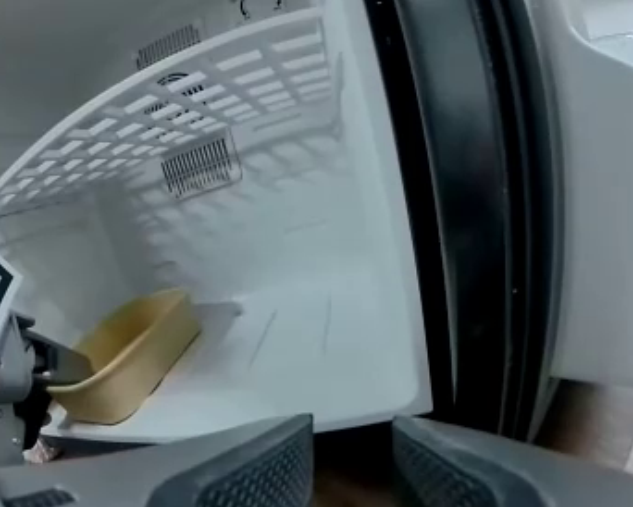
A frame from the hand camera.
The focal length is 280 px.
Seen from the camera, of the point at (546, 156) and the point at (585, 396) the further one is the point at (585, 396).
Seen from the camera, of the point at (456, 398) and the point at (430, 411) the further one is the point at (430, 411).
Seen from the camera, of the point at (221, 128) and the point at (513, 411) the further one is the point at (221, 128).
